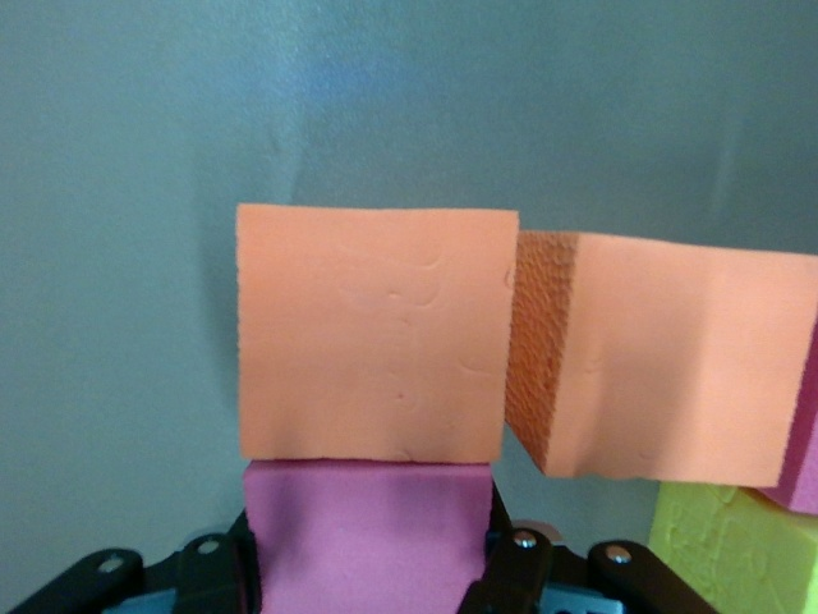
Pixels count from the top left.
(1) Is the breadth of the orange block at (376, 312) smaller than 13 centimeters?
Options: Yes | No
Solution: Yes
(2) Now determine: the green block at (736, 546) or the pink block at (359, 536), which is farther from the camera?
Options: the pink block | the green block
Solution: the green block
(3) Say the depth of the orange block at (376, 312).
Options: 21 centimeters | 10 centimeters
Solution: 10 centimeters
